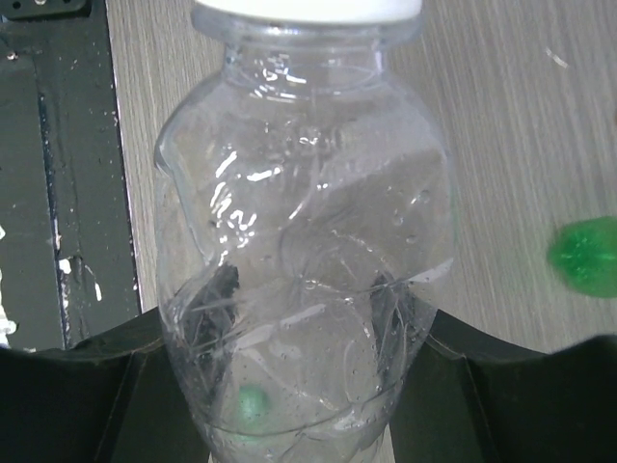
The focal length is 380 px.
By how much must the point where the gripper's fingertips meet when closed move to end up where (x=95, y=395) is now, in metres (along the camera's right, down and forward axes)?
(-0.028, 0.006, -0.096)

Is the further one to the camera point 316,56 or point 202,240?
point 316,56

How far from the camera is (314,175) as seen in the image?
318mm

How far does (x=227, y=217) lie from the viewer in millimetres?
306

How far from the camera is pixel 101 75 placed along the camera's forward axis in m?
0.309

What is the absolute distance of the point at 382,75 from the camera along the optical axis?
333 mm

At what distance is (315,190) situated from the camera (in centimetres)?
31.5

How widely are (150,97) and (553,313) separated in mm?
375

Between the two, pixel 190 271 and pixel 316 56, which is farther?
pixel 316 56

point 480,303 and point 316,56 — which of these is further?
point 316,56

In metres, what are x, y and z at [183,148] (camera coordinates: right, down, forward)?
(-0.103, -0.068, 0.308)

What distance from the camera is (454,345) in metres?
0.073

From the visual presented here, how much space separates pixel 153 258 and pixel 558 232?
1.087 ft

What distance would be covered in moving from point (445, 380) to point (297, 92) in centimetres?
30.9

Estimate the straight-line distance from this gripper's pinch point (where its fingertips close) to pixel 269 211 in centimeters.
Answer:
16.8

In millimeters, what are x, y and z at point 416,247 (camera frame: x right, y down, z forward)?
(95, 14, 336)

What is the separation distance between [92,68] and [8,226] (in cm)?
14.5

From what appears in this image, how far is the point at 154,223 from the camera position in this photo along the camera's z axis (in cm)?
30.3

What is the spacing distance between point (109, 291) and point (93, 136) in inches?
5.00

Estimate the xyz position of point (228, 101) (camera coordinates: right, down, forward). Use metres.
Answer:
(-0.071, -0.112, 0.327)

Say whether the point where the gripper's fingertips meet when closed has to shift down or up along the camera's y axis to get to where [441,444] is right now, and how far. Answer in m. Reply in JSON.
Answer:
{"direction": "down", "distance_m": 0.023}

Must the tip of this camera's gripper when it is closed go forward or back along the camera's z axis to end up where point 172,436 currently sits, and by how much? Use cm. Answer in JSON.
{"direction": "back", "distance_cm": 6.8}

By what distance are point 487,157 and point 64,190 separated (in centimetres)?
34.7

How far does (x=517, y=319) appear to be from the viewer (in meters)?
0.304

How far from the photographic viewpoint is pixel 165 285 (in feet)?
0.981
